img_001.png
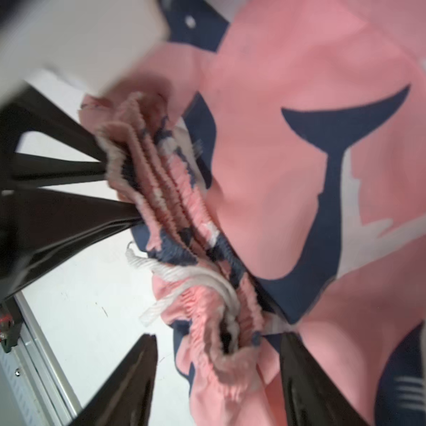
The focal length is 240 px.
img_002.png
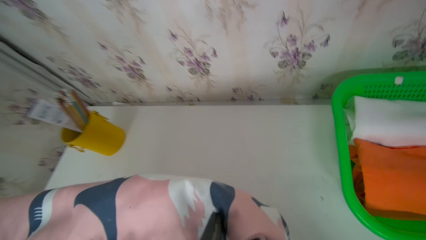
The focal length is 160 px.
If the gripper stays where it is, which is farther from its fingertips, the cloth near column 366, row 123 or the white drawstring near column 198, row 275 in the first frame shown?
The cloth.
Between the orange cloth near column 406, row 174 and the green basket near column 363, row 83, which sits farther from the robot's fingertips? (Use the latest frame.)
The green basket.
